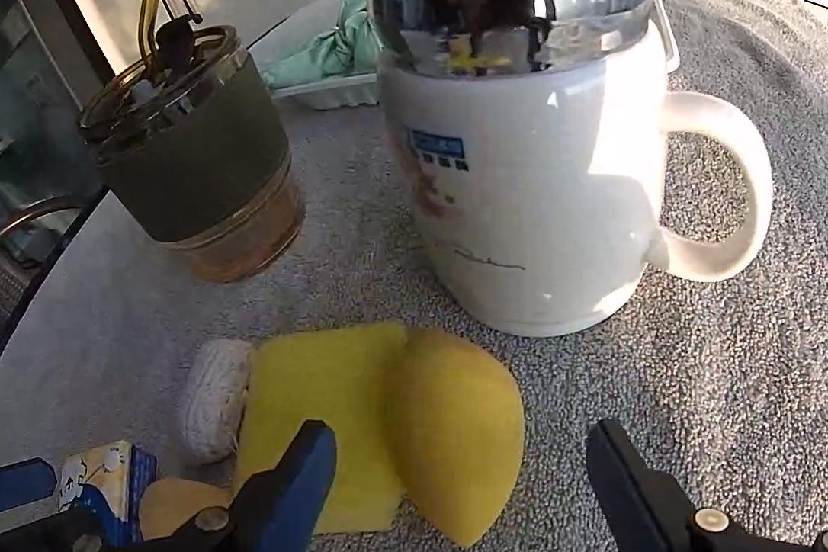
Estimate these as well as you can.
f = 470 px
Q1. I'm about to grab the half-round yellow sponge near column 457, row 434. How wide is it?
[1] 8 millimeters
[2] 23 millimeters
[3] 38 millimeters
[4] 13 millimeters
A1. 3

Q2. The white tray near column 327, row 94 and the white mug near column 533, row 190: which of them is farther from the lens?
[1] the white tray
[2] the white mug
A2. 1

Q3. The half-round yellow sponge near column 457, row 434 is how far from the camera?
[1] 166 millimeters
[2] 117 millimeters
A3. 2

